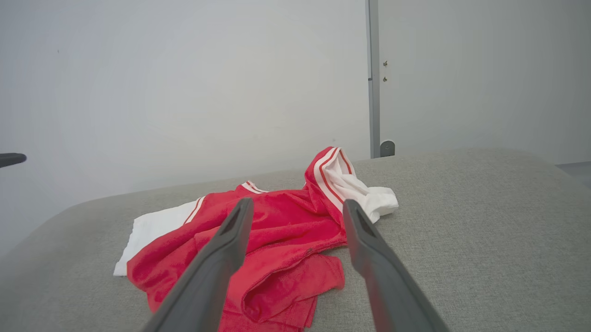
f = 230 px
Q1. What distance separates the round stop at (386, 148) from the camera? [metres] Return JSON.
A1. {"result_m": 0.678}

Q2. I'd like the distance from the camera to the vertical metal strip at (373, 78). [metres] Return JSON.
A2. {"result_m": 0.556}

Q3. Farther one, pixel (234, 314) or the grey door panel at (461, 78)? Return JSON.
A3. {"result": "grey door panel at (461, 78)"}

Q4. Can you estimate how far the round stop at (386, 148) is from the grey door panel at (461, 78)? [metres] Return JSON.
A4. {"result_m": 0.253}

